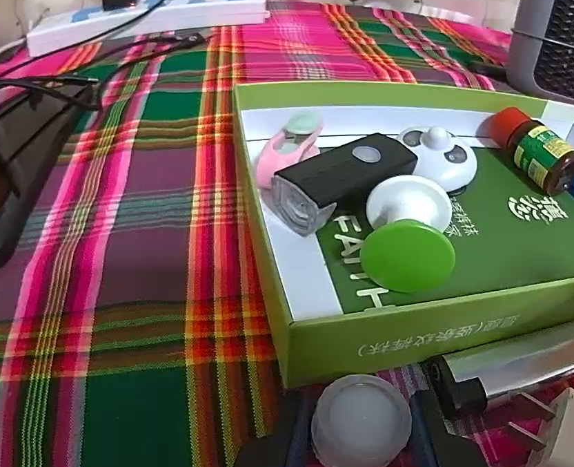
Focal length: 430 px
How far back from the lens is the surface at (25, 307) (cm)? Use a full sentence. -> The surface at (25, 307) appears at a camera distance of 14.7 centimeters.
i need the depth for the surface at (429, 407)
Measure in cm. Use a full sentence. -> The camera sees the surface at (429, 407) at a depth of 9.8 centimeters.
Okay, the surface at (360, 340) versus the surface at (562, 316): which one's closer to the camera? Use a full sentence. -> Depth-wise, of the surface at (360, 340) and the surface at (562, 316), the nearer is the surface at (360, 340).
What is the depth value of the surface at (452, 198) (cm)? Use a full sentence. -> Judging by eye, the surface at (452, 198) is 20.0 centimeters from the camera.
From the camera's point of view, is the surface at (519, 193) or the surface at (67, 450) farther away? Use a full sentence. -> Depth comparison of the surface at (67, 450) and the surface at (519, 193): the farther is the surface at (519, 193).
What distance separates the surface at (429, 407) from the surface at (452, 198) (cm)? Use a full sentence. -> From the surface at (429, 407) to the surface at (452, 198) it is 12.9 centimeters.
